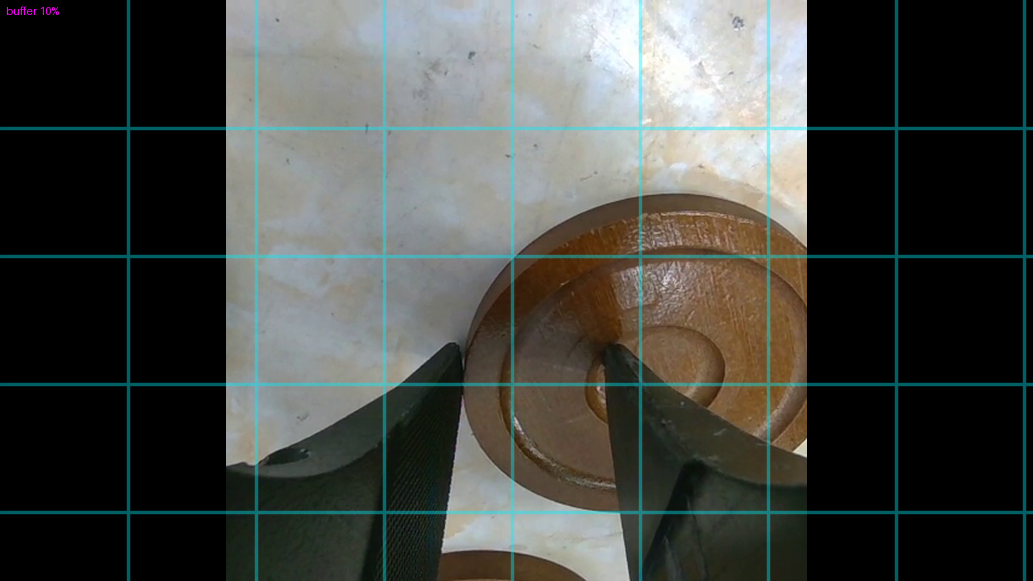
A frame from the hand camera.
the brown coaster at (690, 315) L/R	right
